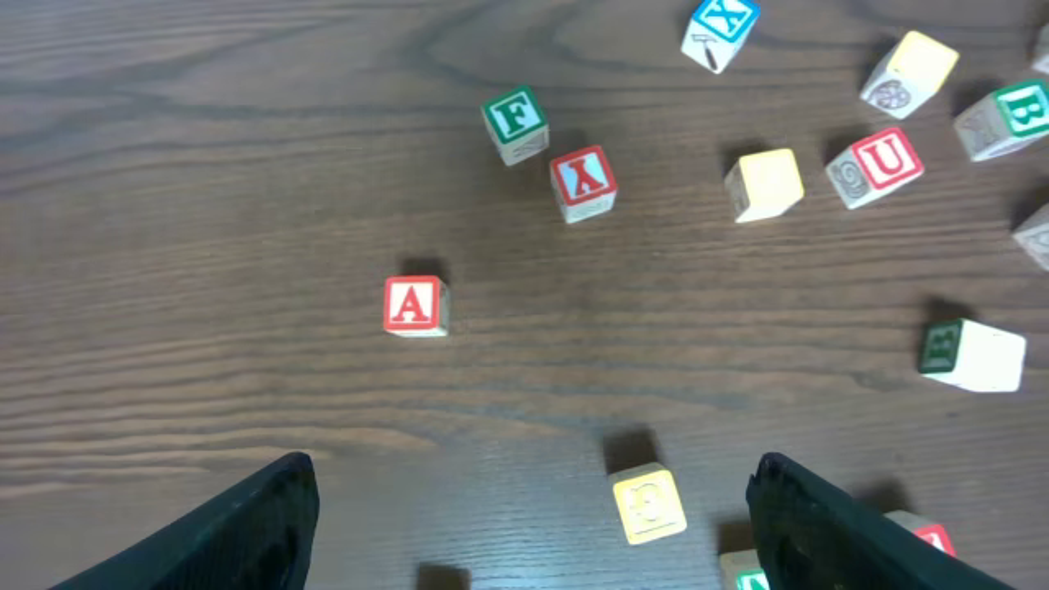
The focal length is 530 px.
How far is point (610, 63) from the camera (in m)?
0.343
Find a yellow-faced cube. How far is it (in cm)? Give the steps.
Location: (643, 484)
Edges: (638, 468), (659, 537)
Size in the image = sqrt((659 - 638)^2 + (537 - 468)^2) = 72 px
True size ≈ 3.4 cm
Depth = focal length * true size / size in the image = 530 * 3.4 / 72 = 25.0 cm
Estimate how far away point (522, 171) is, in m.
0.333
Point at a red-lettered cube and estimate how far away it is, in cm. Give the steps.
Location: (417, 312)
Edges: (384, 306), (448, 306)
Size in the image = 448 - 384 = 64 px
True size ≈ 3.4 cm
Depth = focal length * true size / size in the image = 530 * 3.4 / 64 = 28.2 cm
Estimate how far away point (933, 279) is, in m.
0.305
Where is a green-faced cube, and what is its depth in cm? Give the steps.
Location: (515, 120)
Edges: (502, 95), (532, 155)
Size in the image = sqrt((532 - 502)^2 + (155 - 95)^2) = 67 px
True size ≈ 3.9 cm
Depth = focal length * true size / size in the image = 530 * 3.9 / 67 = 30.9 cm
